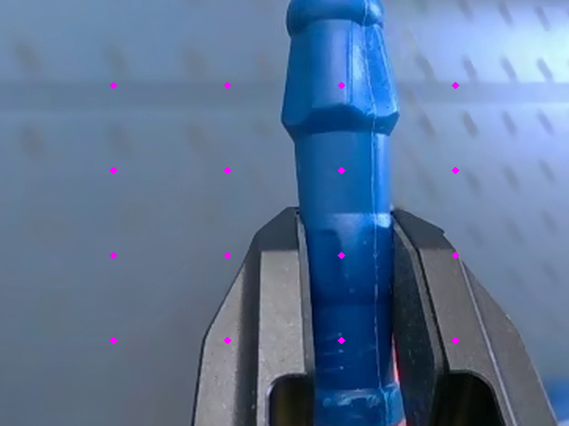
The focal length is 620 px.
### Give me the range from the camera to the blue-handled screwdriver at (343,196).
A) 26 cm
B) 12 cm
B) 12 cm

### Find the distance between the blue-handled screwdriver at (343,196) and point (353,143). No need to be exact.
1 cm

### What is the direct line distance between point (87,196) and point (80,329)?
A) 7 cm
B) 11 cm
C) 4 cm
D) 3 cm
C) 4 cm

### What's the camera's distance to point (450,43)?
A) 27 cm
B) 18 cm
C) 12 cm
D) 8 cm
A) 27 cm

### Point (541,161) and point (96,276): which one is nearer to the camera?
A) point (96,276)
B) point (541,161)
A) point (96,276)

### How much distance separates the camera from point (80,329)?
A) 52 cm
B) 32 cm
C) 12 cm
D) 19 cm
D) 19 cm

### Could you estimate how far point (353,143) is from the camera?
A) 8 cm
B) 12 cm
B) 12 cm

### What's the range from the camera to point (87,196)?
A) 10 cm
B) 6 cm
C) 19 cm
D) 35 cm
C) 19 cm

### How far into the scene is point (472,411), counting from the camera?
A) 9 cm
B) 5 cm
A) 9 cm

